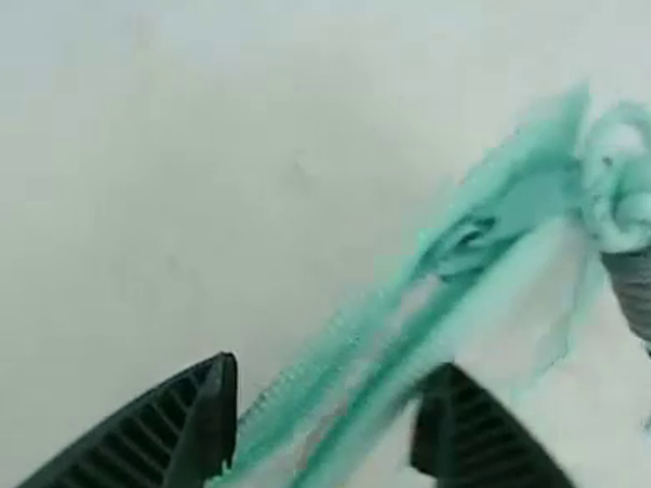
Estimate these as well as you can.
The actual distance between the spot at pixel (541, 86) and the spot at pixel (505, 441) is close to 27.3 centimeters.
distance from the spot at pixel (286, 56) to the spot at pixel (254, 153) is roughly 5.1 centimeters
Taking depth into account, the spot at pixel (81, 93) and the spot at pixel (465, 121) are 20.5 centimeters apart.
